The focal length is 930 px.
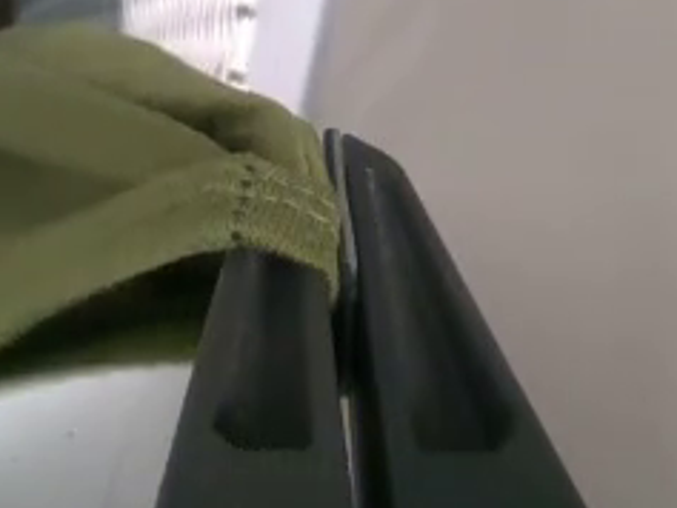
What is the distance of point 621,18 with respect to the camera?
1130mm

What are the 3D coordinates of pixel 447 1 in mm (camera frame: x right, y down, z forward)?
(147, -354, 1290)

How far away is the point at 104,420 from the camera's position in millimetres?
1063

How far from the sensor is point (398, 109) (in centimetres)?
125.9

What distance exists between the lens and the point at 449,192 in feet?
3.811

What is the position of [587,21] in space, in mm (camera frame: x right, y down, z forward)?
(301, -288, 1156)

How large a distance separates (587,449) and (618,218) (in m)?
0.250

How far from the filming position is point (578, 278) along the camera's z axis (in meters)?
1.030

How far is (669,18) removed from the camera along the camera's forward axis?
1.097 meters

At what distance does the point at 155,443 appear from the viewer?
43.84 inches

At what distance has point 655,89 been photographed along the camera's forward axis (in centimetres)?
107.1

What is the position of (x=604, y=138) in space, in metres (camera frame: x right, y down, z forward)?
(0.297, -0.134, 1.081)

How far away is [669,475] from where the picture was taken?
35.71 inches
